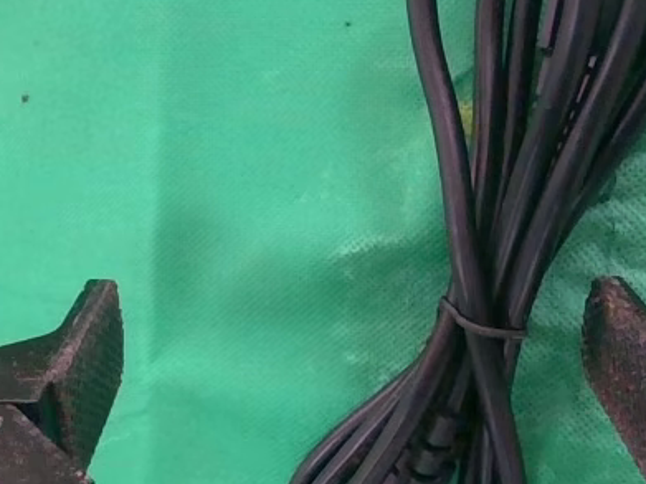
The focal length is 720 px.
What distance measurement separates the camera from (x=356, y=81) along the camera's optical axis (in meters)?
0.172

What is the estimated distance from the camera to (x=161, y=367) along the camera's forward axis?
0.205 metres

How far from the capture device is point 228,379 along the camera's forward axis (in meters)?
0.196

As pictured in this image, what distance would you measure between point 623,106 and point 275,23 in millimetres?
85

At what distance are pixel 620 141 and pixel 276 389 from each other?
0.105 m

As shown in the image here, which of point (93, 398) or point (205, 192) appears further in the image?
point (205, 192)

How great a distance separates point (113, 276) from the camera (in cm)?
20.8

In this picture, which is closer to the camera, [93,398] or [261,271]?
[93,398]

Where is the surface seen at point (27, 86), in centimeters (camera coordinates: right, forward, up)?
(-8.8, 21.3, 4.6)

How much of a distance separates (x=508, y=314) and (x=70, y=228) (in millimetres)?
131

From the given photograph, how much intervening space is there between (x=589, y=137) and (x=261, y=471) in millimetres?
122

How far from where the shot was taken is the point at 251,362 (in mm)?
193

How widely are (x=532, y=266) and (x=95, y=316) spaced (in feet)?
0.287

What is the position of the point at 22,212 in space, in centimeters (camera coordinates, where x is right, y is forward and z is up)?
(-9.2, 21.9, 0.9)

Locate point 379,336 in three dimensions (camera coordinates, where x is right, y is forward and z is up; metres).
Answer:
(0.014, 0.178, -0.023)

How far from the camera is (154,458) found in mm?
211

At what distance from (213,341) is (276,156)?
0.054 meters

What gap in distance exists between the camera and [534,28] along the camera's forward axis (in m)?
0.145

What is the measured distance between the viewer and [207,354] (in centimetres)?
19.8

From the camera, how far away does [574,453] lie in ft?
0.532
